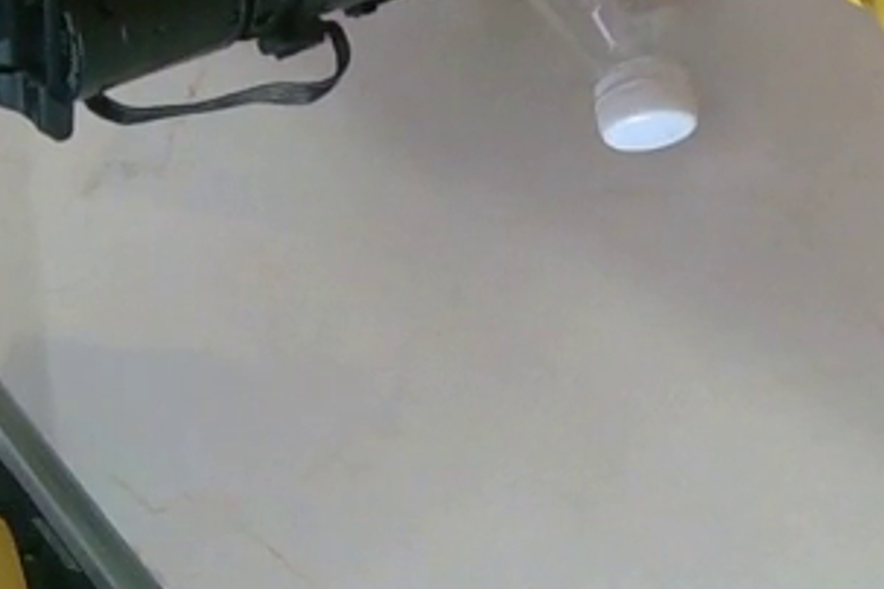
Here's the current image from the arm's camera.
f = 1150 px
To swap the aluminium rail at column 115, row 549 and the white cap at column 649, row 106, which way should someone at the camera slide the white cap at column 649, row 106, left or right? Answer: left
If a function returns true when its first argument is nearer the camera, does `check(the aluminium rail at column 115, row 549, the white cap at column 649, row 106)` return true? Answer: no
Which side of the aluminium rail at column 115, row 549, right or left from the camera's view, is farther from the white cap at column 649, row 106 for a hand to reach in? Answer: left
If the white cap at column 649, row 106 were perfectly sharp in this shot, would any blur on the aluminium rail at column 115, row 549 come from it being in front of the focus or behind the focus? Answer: behind the focus
